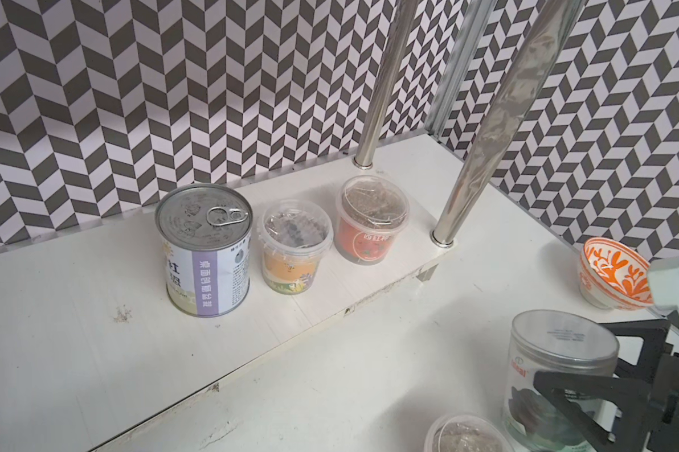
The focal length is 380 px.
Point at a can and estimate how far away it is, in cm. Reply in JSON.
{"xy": [205, 216], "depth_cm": 30.7}
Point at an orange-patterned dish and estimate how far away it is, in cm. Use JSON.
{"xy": [600, 287], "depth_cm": 51.4}
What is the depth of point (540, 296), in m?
0.55
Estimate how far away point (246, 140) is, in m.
0.55
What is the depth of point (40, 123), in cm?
37.8
